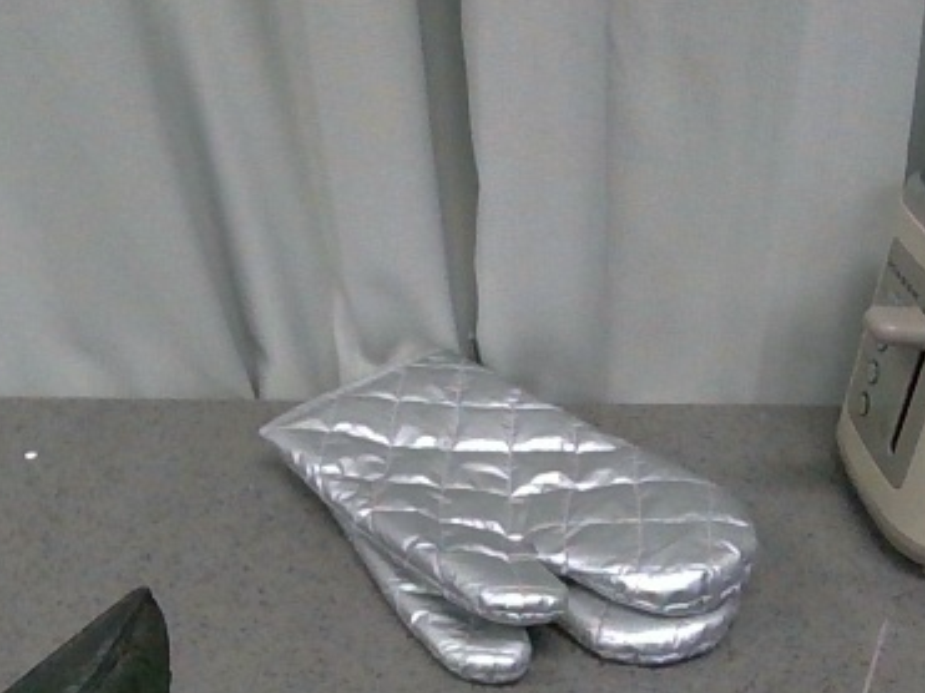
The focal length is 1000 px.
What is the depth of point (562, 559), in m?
0.49
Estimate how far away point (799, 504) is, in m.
0.60
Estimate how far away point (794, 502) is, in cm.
59.9
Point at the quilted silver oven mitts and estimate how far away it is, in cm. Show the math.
Pixel: (517, 512)
Endpoints: (272, 421), (715, 645)
Size in the image = sqrt((715 - 272)**2 + (645 - 421)**2) = 496 px
Actual size ~ 27.9 cm
Depth = focal length * actual size / size in the image = 1000 * 27.9 / 496 = 56.2 cm
